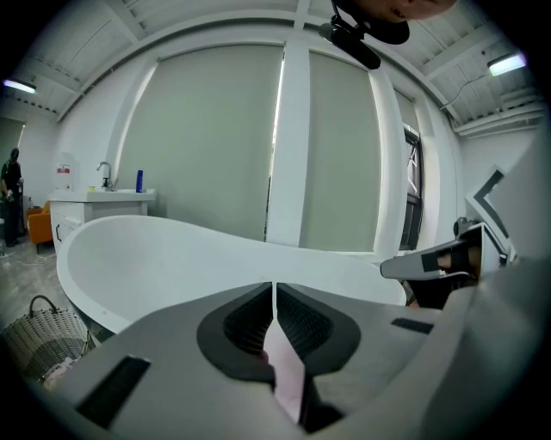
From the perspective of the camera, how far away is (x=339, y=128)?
2.923 feet

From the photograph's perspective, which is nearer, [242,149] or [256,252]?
[256,252]

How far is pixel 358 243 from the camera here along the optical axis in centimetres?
102.7

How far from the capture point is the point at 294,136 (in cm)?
74.5

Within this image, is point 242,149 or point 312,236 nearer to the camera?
point 242,149

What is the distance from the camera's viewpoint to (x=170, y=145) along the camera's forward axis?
2.622 ft

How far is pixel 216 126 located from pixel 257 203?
68.2cm

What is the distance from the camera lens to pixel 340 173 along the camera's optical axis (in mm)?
938

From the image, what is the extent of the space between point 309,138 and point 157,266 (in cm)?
130.4

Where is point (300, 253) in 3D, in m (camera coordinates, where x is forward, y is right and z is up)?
(0.778, 0.167, -0.206)

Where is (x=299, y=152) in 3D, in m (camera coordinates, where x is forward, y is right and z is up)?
(0.759, 0.160, 0.428)

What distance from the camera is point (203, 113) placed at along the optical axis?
790 mm

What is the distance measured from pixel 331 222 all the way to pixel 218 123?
1.174m

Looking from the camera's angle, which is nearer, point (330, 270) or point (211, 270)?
point (211, 270)

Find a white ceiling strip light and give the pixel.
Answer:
[505,63]

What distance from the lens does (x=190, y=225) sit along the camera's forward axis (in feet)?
2.328

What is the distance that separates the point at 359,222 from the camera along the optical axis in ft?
3.287

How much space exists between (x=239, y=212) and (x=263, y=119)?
728 mm
